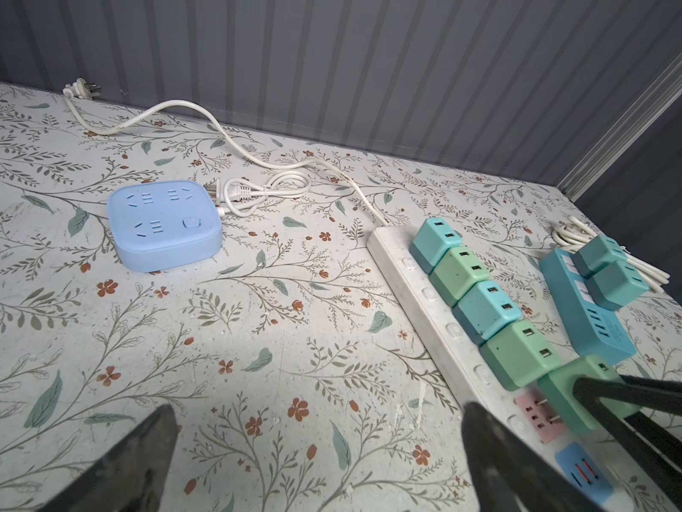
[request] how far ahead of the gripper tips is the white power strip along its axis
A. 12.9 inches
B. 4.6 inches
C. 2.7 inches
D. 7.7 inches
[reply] B
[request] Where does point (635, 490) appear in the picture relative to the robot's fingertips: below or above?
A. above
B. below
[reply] B
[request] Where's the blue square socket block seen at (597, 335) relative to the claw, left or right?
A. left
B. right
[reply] B
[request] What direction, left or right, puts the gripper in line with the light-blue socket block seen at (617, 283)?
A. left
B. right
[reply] B
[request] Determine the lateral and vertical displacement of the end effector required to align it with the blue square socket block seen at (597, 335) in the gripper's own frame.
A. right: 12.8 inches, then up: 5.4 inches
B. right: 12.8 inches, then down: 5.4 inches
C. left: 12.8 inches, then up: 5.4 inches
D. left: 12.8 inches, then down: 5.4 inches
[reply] B
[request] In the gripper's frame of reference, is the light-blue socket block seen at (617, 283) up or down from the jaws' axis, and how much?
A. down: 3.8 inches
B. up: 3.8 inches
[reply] A
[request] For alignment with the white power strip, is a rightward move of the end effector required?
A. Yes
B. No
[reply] A
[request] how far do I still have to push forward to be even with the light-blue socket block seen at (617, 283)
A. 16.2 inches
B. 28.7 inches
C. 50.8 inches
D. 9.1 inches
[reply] D
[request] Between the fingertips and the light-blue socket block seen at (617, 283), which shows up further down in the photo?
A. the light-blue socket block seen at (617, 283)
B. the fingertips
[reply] B
